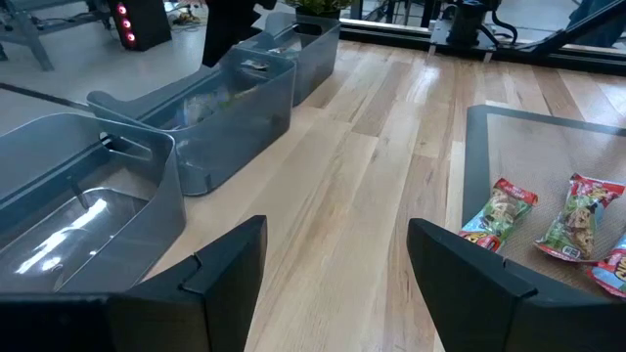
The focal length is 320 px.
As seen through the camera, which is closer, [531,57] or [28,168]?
[28,168]

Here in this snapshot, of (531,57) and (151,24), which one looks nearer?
(531,57)

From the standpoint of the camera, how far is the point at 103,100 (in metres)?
0.319

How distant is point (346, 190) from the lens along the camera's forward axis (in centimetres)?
33.3

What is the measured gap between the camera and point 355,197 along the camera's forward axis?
0.325m

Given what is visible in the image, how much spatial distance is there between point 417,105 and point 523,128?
0.149 meters

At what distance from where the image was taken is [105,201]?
0.312m

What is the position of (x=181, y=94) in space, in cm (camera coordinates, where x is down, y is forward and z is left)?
(-10.9, 40.5, 17.2)

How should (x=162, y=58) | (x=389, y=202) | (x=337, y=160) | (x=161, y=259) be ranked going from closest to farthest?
(x=161, y=259) < (x=389, y=202) < (x=337, y=160) < (x=162, y=58)

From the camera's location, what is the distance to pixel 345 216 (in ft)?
0.998

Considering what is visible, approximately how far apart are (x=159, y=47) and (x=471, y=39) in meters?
3.373

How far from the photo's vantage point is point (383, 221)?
11.78 inches

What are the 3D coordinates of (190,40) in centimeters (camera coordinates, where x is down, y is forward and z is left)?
(-149.3, 338.4, 134.7)

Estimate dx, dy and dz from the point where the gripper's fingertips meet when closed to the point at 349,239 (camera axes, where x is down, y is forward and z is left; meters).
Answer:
(0.034, 0.173, -0.020)

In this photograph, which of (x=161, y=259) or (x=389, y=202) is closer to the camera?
(x=161, y=259)

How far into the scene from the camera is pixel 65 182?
0.305 metres

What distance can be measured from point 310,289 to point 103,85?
2.924 meters

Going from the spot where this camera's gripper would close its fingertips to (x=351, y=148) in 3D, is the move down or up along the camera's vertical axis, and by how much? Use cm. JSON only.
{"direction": "up", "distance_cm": 5.8}

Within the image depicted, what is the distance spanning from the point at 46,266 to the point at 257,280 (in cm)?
26.1

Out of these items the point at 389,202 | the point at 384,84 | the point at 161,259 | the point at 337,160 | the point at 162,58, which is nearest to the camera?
the point at 161,259

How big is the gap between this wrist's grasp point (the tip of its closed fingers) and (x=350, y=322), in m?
0.142

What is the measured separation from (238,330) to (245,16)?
0.313 m

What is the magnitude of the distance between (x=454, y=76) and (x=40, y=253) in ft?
2.065

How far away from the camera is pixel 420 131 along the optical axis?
0.427 meters

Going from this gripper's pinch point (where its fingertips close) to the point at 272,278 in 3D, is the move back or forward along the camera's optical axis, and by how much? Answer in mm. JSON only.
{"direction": "forward", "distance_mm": 141}

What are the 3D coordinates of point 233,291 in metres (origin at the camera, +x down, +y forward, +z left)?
(0.026, 0.073, 0.019)

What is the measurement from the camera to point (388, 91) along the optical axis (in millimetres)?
523
